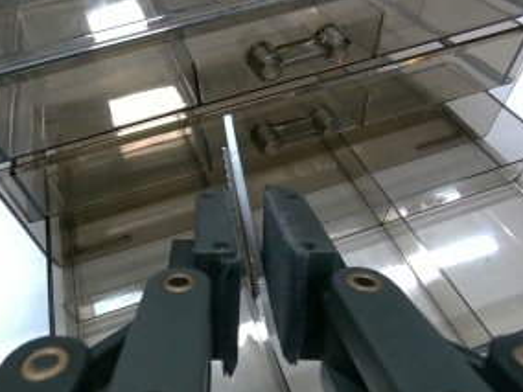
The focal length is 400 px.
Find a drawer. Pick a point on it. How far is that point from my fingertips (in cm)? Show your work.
Where the fingertips would meet: at (247, 218), depth ≈ 11.4 cm
Drawer: at (150, 155), depth ≈ 16.0 cm
Ahead = object depth − fingertip depth = 16.0 − 11.4 = 4.6 cm
Right of the fingertips ≈ -3.5 cm
Down from the fingertips ≈ -2.2 cm
Distance = √(ahead² + right² + down²) = √(4.6² + (-3.5)² + (-2.2)²) = 6.2 cm
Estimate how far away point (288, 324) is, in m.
0.08
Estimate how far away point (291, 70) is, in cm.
14.6
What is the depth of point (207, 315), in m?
0.06
